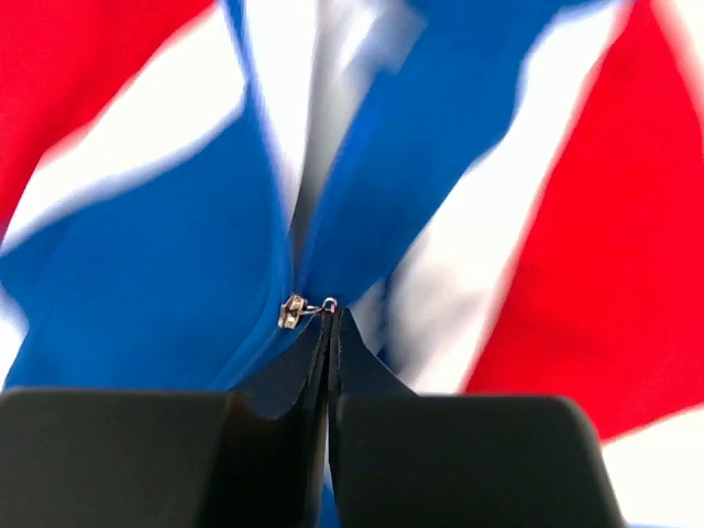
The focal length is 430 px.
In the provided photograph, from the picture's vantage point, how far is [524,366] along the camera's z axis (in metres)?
0.180

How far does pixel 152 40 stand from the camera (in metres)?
0.185

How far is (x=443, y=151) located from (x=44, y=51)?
180 mm

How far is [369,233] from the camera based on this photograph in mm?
162

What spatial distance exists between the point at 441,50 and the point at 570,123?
0.060 m

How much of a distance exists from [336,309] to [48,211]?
132 millimetres

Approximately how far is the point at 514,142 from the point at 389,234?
0.205ft

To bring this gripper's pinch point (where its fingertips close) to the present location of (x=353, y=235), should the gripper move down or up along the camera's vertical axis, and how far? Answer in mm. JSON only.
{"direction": "up", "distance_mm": 29}

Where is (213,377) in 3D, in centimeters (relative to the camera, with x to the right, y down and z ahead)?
(-5.5, 4.3, 17.1)

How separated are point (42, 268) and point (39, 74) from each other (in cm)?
8.7

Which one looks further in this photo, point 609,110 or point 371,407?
point 609,110

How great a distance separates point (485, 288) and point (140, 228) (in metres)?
0.141

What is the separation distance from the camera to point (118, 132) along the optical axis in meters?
0.181

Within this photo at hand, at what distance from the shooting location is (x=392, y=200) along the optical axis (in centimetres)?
16.2

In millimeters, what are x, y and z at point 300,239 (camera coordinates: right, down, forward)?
(-21, -13, 177)

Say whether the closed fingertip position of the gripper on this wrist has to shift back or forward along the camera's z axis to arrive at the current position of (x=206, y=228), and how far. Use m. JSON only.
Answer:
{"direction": "forward", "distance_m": 0.025}

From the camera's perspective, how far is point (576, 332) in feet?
0.588

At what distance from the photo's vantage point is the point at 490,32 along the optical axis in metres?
0.167

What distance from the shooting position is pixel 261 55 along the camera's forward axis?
175 millimetres

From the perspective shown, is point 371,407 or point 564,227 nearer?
point 371,407

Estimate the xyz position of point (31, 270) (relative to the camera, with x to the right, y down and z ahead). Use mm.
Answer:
(-135, 0, 179)

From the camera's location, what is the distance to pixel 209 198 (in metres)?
0.175

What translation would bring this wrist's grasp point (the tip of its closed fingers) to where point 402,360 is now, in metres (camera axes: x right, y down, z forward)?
(0.025, 0.018, 0.017)

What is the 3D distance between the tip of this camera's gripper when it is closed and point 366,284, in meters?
0.022
